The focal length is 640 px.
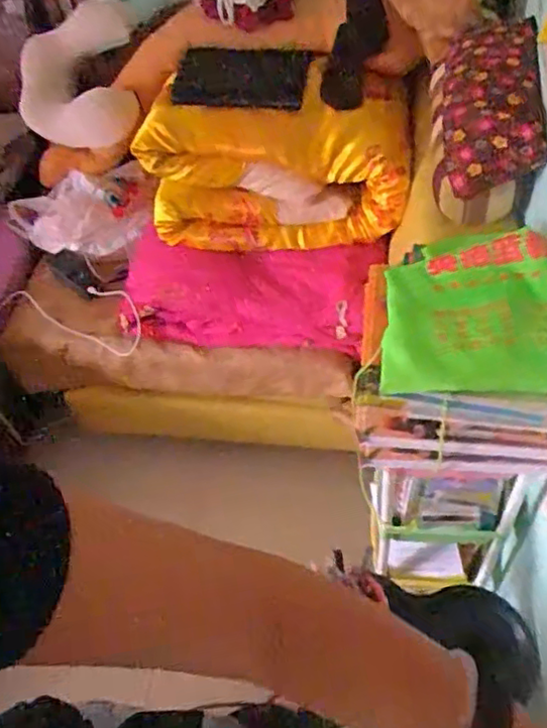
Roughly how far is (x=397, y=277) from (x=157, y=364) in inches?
28.72

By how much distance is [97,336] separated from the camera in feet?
4.673

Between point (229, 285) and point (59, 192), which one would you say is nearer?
point (229, 285)

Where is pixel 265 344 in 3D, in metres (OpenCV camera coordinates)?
(-0.015, -0.042, 1.339)

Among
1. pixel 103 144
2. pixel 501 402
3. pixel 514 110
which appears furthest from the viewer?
pixel 103 144

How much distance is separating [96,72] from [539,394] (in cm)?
123.0

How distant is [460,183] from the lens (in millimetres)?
949

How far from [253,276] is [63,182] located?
57.6 cm

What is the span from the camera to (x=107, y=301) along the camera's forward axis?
55.12 inches

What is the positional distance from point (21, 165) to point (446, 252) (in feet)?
3.945

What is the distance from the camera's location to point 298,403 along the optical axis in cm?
141.7

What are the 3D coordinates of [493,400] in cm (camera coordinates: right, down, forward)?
(26.0, 4.4, 75.0)

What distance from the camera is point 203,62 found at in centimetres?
135.1

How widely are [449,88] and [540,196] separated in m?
0.223

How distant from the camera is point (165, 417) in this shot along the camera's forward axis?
1.565 meters

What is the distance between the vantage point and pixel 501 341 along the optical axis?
0.742 m

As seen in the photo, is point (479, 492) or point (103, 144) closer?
point (479, 492)

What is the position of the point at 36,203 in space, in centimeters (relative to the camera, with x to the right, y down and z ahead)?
(-56.1, -38.3, 153.4)

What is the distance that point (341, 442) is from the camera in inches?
59.66

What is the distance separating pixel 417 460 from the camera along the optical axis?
30.82 inches

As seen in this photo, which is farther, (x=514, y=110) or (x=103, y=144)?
(x=103, y=144)

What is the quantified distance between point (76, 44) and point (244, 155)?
0.511m

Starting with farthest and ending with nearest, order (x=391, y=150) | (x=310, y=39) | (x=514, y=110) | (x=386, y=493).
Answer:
(x=310, y=39)
(x=391, y=150)
(x=386, y=493)
(x=514, y=110)
